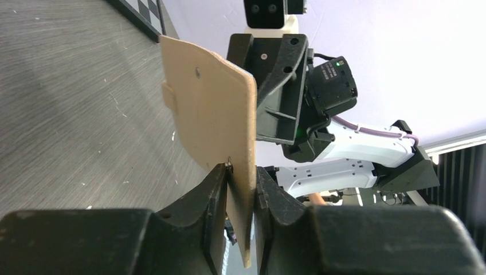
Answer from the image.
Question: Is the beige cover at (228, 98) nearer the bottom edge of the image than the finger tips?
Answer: no

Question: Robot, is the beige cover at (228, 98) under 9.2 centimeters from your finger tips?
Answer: yes

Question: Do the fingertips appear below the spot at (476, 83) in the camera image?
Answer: yes

